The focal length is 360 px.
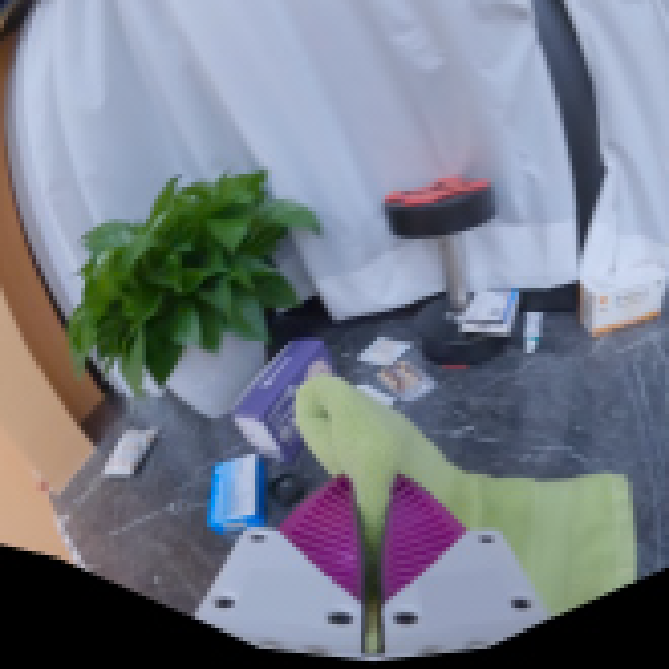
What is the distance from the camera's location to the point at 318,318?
0.807 m

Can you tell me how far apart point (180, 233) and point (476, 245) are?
462mm

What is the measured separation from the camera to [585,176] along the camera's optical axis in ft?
1.346

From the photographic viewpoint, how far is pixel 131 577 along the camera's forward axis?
34.7 centimetres

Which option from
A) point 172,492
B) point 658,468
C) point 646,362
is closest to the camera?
point 658,468

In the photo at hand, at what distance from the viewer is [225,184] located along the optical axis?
485mm

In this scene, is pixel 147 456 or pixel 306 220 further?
pixel 147 456

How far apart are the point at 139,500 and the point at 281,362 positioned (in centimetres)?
35.6

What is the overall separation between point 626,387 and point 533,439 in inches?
6.55

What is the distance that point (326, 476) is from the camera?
1.432ft

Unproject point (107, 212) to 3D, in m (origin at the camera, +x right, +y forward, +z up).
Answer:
(-0.472, 0.580, 0.246)

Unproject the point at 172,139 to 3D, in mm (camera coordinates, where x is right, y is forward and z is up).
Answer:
(-337, 577, 386)

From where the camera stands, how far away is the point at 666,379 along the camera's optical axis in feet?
1.068

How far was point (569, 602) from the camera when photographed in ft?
0.566

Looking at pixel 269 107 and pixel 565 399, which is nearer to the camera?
pixel 565 399

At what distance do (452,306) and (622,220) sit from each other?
346mm

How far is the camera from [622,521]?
20.7 centimetres

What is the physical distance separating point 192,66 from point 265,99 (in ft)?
0.612

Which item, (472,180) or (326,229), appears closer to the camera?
(472,180)

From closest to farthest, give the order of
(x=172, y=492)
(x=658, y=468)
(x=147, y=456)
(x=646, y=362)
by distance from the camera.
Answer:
(x=658, y=468) → (x=646, y=362) → (x=172, y=492) → (x=147, y=456)

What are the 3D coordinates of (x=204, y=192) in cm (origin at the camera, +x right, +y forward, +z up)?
(-20.4, 49.0, 21.6)

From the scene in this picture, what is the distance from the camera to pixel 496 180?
45.6 centimetres

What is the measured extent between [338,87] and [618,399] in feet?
1.900
